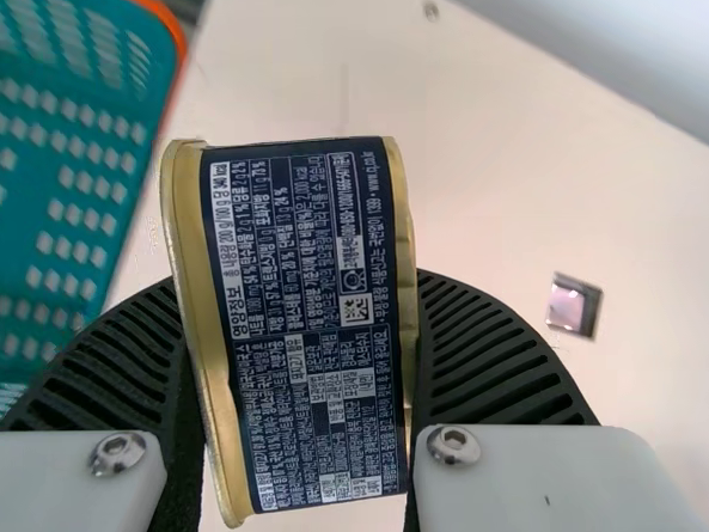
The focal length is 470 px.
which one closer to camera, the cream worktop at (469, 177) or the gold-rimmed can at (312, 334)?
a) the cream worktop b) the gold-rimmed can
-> b
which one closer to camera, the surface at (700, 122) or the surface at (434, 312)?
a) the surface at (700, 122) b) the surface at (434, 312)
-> b
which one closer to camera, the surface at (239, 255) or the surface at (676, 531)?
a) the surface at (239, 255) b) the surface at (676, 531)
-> b
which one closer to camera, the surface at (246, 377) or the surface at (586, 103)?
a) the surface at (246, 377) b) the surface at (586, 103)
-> a
